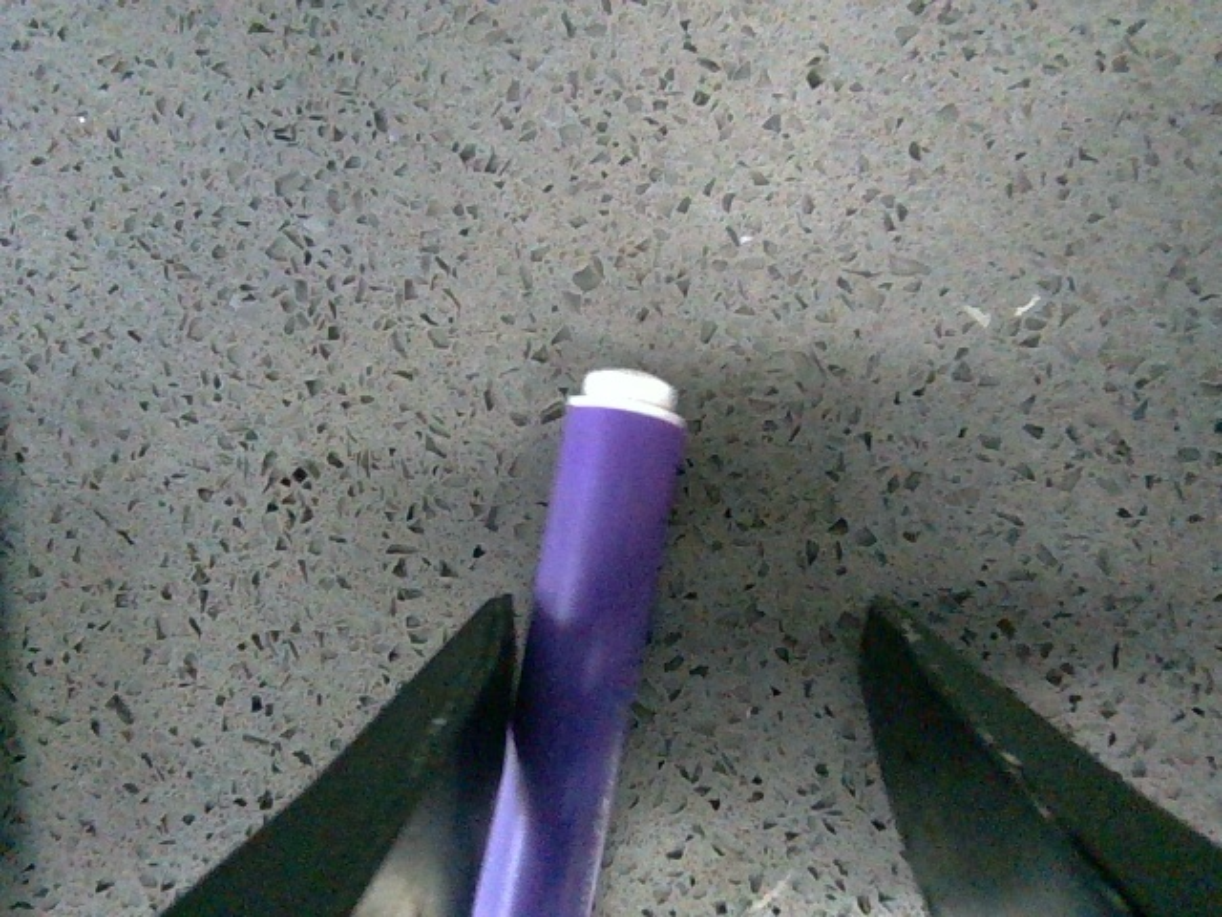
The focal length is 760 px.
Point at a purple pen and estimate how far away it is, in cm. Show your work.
Pixel: (621, 449)
Edge pixels: (528, 638), (640, 659)
Size in pixels = √((640 - 528)² + (659 - 638)²) = 114 px
Actual size ≈ 1.4 cm
Depth = focal length × actual size / size in pixels = 760 × 1.4 / 114 = 9.3 cm
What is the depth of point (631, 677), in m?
0.096
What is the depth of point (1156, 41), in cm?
10.3
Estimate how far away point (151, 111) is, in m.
0.117
